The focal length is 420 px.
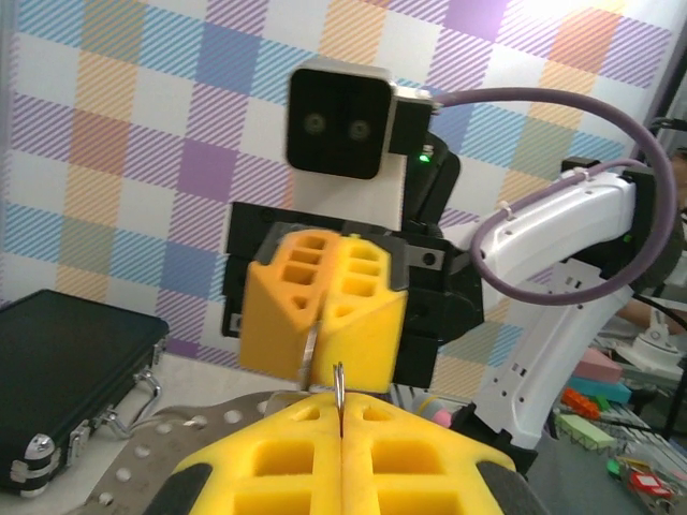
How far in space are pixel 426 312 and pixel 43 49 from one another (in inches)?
29.58

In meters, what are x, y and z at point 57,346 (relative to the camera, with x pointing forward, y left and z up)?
(0.517, 0.347, -0.108)

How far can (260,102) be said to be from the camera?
2.203ft

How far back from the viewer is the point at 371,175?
0.179 metres

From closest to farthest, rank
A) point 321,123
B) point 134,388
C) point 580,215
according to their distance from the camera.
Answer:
point 321,123 < point 580,215 < point 134,388

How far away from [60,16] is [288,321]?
0.763m

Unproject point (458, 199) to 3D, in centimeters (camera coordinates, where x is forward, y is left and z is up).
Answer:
(72.4, -20.9, 10.3)

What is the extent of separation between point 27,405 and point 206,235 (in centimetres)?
37.0

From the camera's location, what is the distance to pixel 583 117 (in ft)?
2.286

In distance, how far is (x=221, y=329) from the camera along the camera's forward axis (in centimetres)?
19.9

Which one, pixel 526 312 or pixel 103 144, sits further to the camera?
pixel 526 312

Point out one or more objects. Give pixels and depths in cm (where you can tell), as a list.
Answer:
- narrow silver strip [308, 356]: 10.5 cm
- keyring [339, 384]

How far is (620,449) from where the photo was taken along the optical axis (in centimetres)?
75.9

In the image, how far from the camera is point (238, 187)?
27.74 inches

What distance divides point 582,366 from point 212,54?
94.9cm

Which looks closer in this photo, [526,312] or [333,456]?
[333,456]

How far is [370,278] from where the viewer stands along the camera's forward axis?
13.6 cm

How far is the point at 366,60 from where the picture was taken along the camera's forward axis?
0.661m
